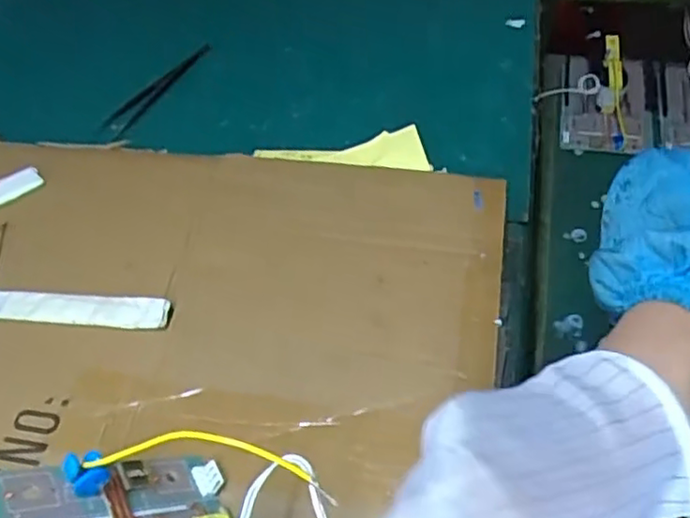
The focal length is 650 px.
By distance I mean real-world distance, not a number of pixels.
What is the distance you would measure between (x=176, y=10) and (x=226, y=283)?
1.861ft

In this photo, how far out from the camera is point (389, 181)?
17.56 inches

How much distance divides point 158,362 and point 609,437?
240mm

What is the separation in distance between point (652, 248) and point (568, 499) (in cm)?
14.3

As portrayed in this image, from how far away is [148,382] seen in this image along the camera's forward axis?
0.366 meters

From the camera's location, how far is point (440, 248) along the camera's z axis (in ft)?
1.342

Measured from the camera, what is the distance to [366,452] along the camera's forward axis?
329mm

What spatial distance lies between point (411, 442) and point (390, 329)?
7.2cm

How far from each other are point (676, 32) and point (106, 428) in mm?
908

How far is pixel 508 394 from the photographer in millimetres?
288

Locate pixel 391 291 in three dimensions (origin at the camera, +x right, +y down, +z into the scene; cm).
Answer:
(2.8, 1.9, 39.2)

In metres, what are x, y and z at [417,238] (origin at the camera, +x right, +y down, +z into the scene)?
(0.046, -0.013, 0.412)

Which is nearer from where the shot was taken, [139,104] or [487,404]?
[487,404]

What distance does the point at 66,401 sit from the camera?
0.362 m

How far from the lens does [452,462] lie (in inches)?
9.94

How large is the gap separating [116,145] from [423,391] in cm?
30.6

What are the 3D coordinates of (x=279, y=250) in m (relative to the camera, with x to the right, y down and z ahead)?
(-0.042, -0.006, 0.421)

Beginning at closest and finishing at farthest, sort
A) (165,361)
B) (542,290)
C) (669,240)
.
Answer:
(669,240), (165,361), (542,290)

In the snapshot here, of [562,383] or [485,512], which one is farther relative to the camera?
[562,383]

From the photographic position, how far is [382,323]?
38.2cm

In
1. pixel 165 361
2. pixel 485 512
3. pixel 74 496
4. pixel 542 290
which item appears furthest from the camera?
pixel 542 290

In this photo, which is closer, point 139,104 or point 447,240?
point 447,240

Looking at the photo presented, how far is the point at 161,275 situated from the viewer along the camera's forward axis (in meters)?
0.416
